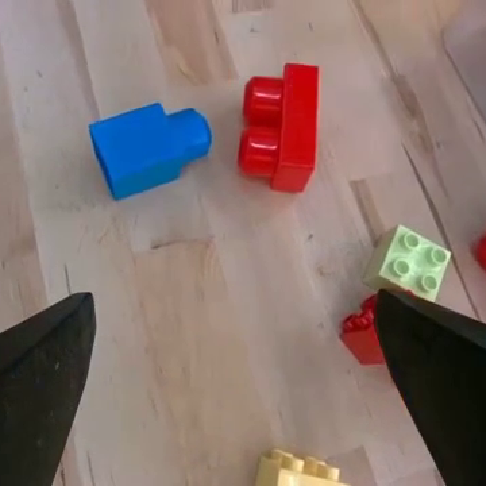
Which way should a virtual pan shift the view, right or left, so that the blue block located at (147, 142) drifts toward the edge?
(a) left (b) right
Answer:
(b)
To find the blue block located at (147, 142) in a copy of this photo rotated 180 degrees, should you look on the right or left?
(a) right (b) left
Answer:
(a)
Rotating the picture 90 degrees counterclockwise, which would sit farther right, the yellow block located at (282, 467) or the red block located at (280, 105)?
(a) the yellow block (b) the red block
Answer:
(a)
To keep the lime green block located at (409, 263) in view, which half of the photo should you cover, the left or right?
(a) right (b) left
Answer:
(b)
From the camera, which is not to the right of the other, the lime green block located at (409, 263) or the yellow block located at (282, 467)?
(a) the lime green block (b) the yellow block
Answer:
(b)
